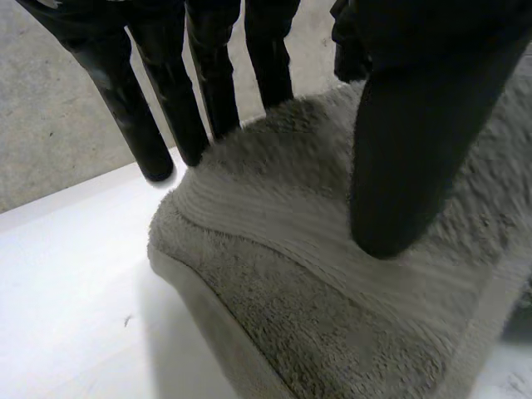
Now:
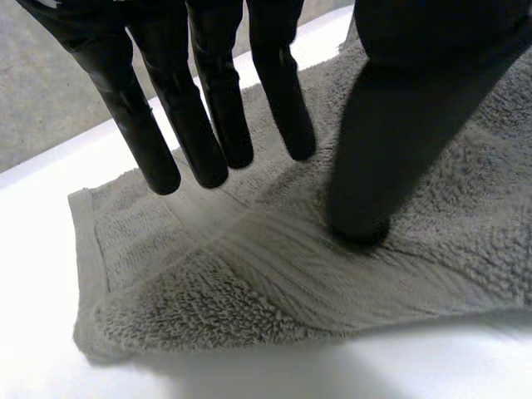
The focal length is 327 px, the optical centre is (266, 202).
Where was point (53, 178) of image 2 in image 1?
[89, 211]
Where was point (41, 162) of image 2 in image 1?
[86, 190]
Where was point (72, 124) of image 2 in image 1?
[122, 154]
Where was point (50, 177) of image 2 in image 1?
[87, 209]
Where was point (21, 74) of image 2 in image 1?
[84, 104]
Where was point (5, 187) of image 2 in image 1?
[47, 212]
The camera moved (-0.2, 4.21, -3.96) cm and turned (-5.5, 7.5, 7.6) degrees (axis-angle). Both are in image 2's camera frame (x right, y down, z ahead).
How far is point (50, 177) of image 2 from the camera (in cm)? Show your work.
In image 1: (87, 209)
Lens distortion: small
Without the rotation = (87, 209) rotated by (5.5, -7.5, -7.6) degrees = (28, 206)
Shift in y = 206 - 177 = 29 px
Pixels from centre = 206 - 202 = 4 px
Depth = (focal length · move down - pixels from centre · move ahead) / shift = (327 · 4.21 - 4 · (-3.96)) / 29 = (1376.67 - (-15.84)) / 29 = 1392.51 / 29 = 48.0 cm
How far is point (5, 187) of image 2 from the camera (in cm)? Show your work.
In image 1: (47, 212)
Lens distortion: small
Without the rotation = (47, 212) rotated by (5.5, -7.5, -7.6) degrees = (-19, 215)
Shift in y = 215 - 187 = 28 px
Pixels from centre = 215 - 202 = 13 px
Depth = (focal length · move down - pixels from centre · move ahead) / shift = (327 · 4.21 - 13 · (-3.96)) / 28 = (1376.67 - (-51.48)) / 28 = 1428.15 / 28 = 51.0 cm
